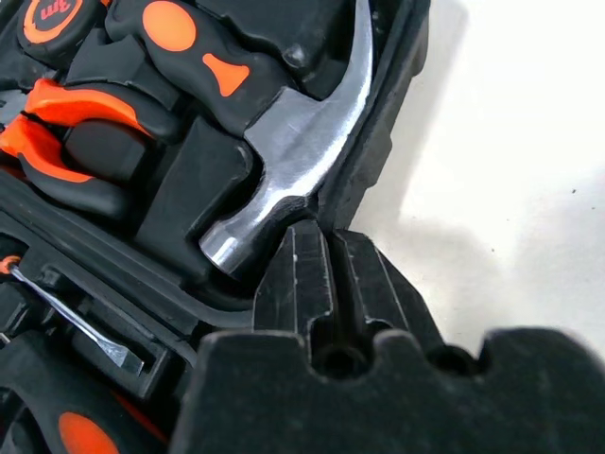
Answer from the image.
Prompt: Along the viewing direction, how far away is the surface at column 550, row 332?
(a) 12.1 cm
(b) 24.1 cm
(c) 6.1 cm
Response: c

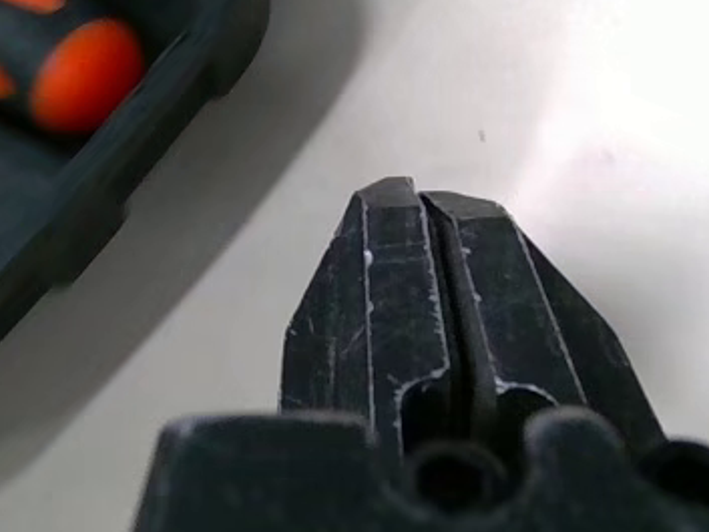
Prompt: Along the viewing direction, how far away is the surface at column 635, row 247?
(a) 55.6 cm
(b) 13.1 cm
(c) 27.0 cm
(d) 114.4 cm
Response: b

